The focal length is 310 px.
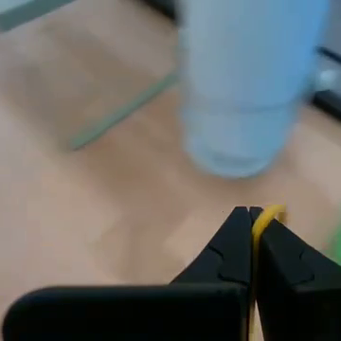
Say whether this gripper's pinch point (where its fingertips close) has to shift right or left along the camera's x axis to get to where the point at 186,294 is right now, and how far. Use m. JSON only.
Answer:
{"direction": "left", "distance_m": 0.027}

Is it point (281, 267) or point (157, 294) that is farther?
point (281, 267)

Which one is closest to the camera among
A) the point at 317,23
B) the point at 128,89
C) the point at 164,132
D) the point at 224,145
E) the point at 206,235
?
the point at 317,23

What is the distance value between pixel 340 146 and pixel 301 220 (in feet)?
0.353

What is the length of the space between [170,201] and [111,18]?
30.5 centimetres

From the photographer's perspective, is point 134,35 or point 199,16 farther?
point 134,35

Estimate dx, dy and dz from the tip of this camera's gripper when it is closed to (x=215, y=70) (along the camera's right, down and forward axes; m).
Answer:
(0.003, -0.089, 0.110)

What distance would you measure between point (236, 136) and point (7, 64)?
12.79 inches

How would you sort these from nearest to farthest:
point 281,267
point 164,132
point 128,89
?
point 281,267
point 164,132
point 128,89

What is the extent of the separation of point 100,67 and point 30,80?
8.2cm

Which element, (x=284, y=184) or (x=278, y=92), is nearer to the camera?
(x=278, y=92)

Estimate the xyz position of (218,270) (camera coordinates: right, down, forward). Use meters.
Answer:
(0.010, 0.020, 0.062)

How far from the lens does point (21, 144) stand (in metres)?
0.357

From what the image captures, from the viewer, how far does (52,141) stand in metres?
0.356

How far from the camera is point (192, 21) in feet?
0.684

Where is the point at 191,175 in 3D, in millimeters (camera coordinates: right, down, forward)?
(23, 5, 321)

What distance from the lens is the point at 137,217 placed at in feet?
0.992

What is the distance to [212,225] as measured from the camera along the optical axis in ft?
0.955

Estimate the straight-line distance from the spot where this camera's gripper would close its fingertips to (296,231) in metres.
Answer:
0.201

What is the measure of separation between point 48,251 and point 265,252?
25.8 cm

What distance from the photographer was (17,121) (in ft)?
1.226

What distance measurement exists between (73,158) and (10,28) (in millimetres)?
145

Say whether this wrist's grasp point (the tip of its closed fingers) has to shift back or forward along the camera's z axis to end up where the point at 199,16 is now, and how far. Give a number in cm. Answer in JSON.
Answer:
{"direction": "forward", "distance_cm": 9.4}

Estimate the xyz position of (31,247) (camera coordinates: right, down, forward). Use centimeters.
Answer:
(-12.1, 6.9, 29.7)

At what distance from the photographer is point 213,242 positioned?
0.076 meters

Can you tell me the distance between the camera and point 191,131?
0.325m

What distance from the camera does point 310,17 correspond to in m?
0.183
